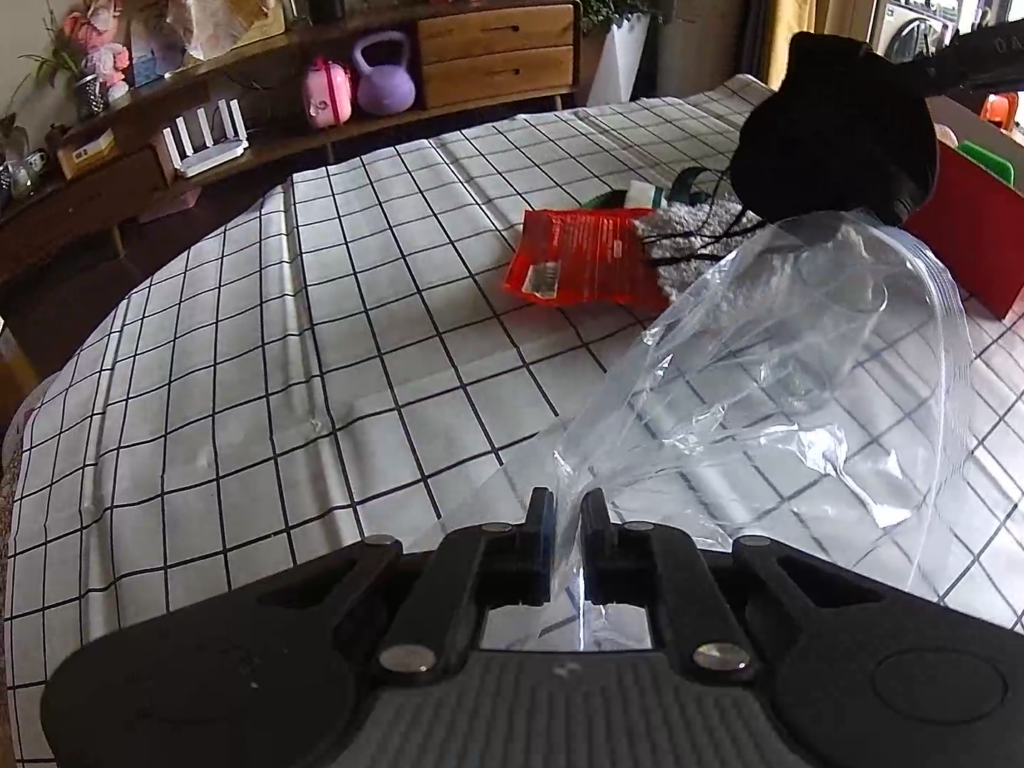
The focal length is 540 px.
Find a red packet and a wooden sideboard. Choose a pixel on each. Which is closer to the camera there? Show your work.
Red packet: pixel (572, 256), depth ≈ 35.1 cm
Wooden sideboard: pixel (500, 49), depth ≈ 142.0 cm
Comparison: 35.1 < 142.0
Answer: red packet
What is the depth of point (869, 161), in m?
0.21
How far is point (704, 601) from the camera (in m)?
0.07
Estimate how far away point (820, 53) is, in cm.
21.5
